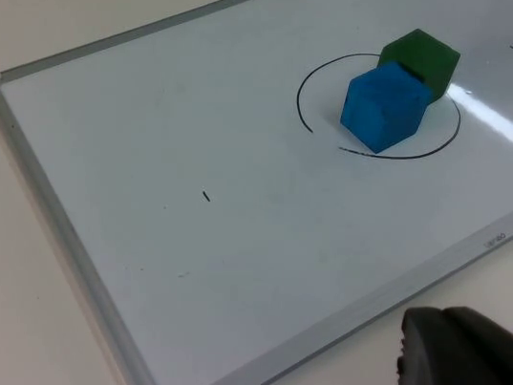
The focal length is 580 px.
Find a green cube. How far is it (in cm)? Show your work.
Position in the image: (424, 56)
Opposite edges: (392, 42), (450, 81)
Size in the image = sqrt((450 - 392)^2 + (81 - 42)^2) = 70 px
Real size ≈ 6.4 cm
Distance from the camera = focal length * real size / size in the image = 580 * 6.4 / 70 = 53.0 cm
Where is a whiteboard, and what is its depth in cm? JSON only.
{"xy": [236, 243], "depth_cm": 45.2}
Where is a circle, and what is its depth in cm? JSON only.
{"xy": [323, 90], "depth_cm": 56.7}
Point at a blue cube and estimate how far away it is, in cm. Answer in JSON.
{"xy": [386, 101], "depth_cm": 47.9}
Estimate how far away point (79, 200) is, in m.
0.479
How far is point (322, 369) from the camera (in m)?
0.389
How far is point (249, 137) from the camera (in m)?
0.526
